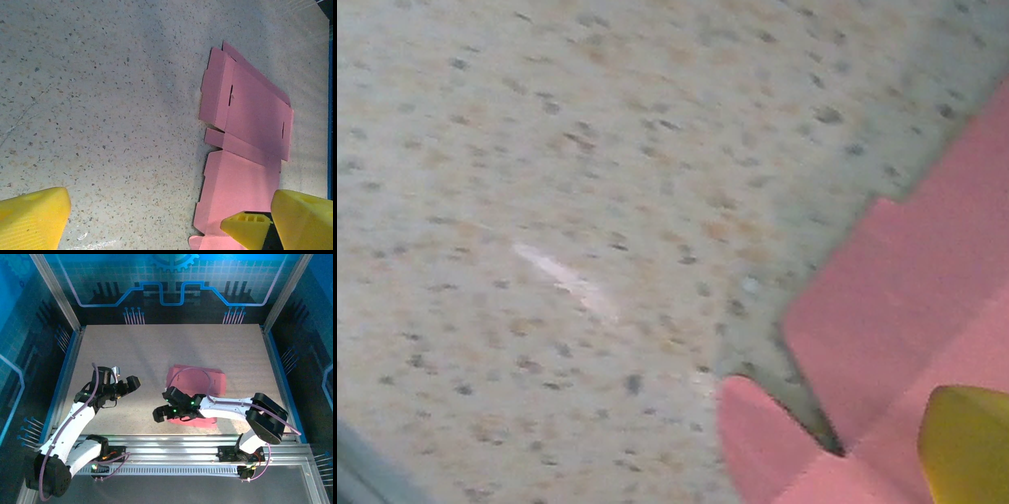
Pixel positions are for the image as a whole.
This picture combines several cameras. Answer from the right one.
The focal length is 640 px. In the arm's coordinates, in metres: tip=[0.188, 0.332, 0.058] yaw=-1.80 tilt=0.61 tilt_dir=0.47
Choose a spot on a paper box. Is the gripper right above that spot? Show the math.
Paper box: at (982, 310)
Going straight down, the gripper lands at: (697, 342)
Offset right in the picture ≈ 0.054 m
Offset up in the picture ≈ 0.012 m
Picture right, in the arm's axes = (cos(yaw), sin(yaw)) = (cos(-1.80), sin(-1.80)) = (-0.227, -0.974)
Picture up, in the arm's axes = (-sin(yaw), cos(yaw)) = (0.974, -0.227)
Move = offset right · picture right + offset up · picture up = 0.054 · (-0.227, -0.974) + 0.012 · (0.974, -0.227) = (-0.001, -0.055) m
Goal = tip + move = (0.188, 0.332) + (-0.001, -0.055) = (0.187, 0.277) m
Distance to move = √((-0.001)² + (-0.055)²) = 0.055 m
Lined up (within 0.02 m)? 0.055 ≥ 0.02, so no
